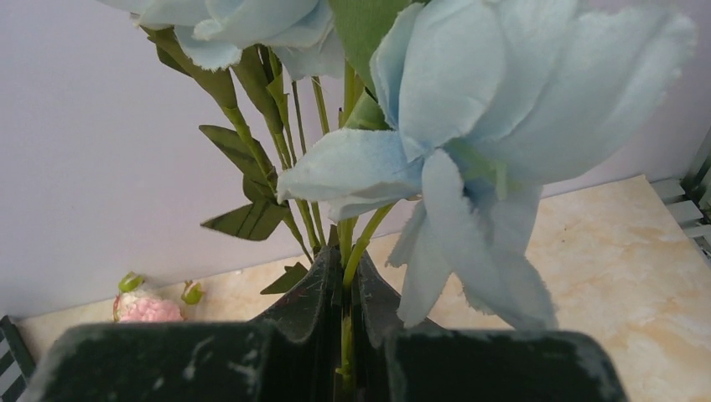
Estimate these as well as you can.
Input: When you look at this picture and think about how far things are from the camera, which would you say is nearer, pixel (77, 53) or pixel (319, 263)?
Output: Pixel (319, 263)
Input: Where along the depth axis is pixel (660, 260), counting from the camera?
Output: 33 cm
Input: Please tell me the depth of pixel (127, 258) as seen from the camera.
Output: 48 cm
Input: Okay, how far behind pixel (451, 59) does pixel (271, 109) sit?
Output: 8 cm
